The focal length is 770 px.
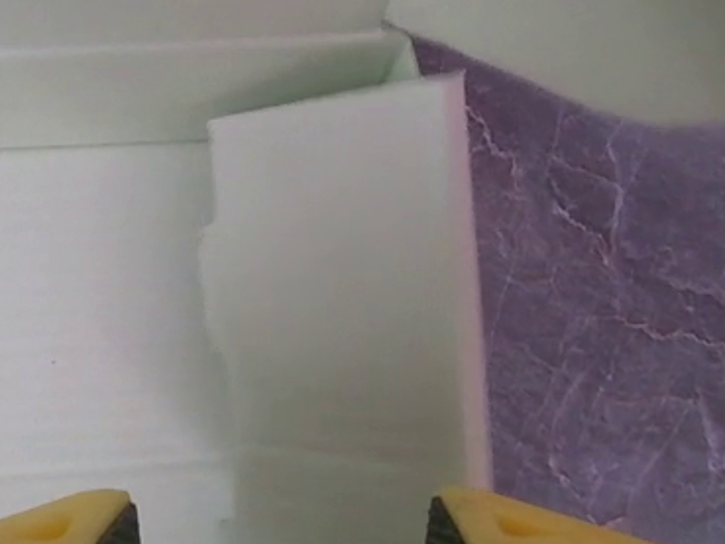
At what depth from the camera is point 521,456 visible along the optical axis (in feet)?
0.502

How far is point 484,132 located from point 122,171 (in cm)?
6.6

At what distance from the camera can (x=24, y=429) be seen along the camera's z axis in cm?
13.6

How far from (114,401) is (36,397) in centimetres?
1.4

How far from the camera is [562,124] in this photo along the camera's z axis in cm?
14.4

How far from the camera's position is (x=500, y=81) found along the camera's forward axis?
0.141 m

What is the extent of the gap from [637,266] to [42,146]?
0.367 feet

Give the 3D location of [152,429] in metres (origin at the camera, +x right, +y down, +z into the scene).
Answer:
(-0.039, 0.029, 0.140)

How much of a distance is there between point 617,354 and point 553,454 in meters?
0.023

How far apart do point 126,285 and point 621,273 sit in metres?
0.092

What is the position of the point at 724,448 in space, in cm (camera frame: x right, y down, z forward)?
(7.0, 3.4, 16.0)

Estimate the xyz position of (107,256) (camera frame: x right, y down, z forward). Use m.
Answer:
(-0.046, -0.003, 0.134)

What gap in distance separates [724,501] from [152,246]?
0.122 metres

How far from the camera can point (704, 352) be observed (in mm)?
156

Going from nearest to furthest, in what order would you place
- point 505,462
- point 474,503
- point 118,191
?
point 474,503 → point 118,191 → point 505,462

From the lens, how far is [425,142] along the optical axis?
0.094 metres

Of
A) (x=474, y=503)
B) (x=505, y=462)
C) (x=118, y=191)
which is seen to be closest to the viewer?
(x=474, y=503)

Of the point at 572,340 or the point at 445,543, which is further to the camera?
the point at 572,340

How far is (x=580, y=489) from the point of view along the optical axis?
0.512 ft

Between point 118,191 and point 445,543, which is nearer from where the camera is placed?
point 445,543

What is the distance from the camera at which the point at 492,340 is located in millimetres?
148

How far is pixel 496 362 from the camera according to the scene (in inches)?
5.88

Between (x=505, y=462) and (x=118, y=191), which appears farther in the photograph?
(x=505, y=462)
